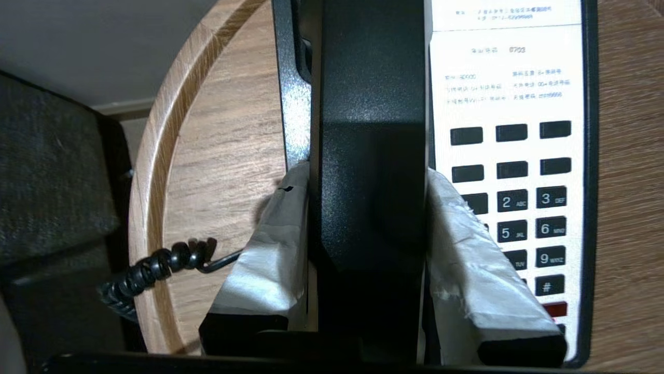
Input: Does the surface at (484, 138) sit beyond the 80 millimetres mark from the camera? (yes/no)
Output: yes
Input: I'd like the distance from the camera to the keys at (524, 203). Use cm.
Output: Maybe 18.3 centimetres.
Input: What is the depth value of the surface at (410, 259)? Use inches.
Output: It's roughly 3.6 inches from the lens.
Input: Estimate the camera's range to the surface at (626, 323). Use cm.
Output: About 22.5 centimetres.
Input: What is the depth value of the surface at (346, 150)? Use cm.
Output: About 9.3 centimetres.
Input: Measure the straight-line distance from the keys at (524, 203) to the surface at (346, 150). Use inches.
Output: About 5.4 inches.
